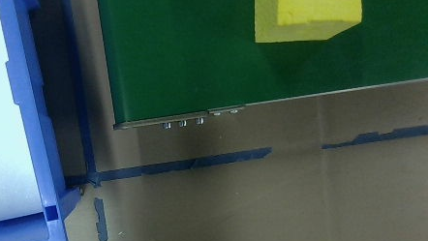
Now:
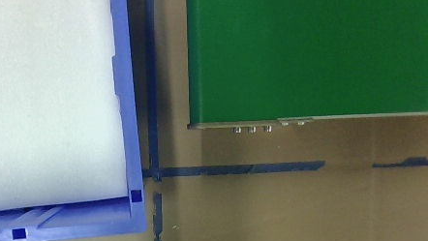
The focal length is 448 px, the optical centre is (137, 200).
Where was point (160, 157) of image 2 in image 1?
[96, 160]
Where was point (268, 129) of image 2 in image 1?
[200, 121]
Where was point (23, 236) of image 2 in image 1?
out of view
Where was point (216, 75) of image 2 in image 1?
[136, 69]
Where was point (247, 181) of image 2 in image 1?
[192, 177]
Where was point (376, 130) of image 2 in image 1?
[322, 108]
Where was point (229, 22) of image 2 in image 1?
[144, 10]
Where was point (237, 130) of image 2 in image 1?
[167, 125]
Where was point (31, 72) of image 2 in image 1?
out of view
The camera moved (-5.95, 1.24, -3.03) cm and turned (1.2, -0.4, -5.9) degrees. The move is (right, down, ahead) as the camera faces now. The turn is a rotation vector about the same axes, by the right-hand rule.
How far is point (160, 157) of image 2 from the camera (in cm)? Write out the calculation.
In image 1: (96, 160)
Lens distortion: small
With the camera's turn undone = (96, 160) rotated by (-1.2, 0.4, 5.9) degrees = (103, 166)
Parallax in x = 103 - 160 = -57 px
Pixels from centre = 103 - 137 = -34 px
Depth = (focal length * move right - pixels from centre * move ahead) / parallax = (448 * (-5.95) - (-34) * (-3.03)) / (-57) = (-2665.6 - 103.02) / (-57) = -2768.62 / (-57) = 48.6 cm
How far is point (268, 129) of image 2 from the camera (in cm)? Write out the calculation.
In image 1: (200, 121)
Lens distortion: small
With the camera's turn undone = (200, 121) rotated by (-1.2, 0.4, 5.9) degrees = (210, 138)
Parallax in x = 210 - 268 = -58 px
Pixels from centre = 210 - 137 = 73 px
Depth = (focal length * move right - pixels from centre * move ahead) / parallax = (448 * (-5.95) - 73 * (-3.03)) / (-58) = (-2665.6 - (-221.19)) / (-58) = -2444.41 / (-58) = 42.1 cm
